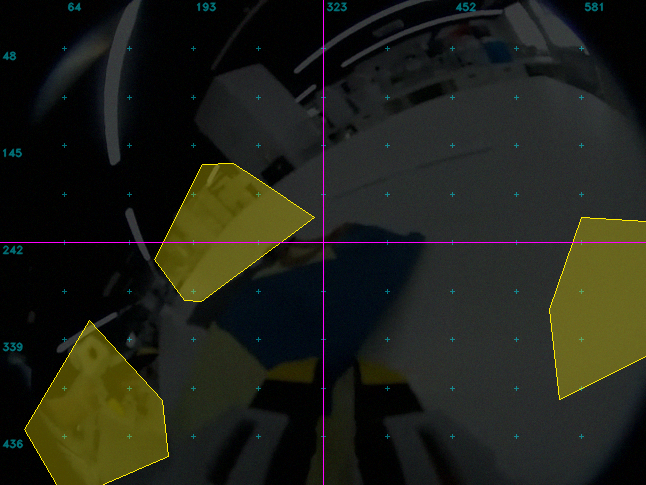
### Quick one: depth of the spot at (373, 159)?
About 16.2 inches.

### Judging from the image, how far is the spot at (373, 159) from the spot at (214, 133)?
About 125.2 inches.

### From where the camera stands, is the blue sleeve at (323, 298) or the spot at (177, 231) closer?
The blue sleeve at (323, 298).

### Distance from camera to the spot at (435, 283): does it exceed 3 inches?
Yes.

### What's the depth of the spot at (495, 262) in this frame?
About 4.5 inches.

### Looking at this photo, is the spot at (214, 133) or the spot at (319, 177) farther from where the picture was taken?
The spot at (214, 133).

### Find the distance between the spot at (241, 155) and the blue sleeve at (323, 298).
About 123.3 inches.

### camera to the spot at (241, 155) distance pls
About 100.9 inches.

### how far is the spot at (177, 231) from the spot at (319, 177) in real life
About 219.3 inches.

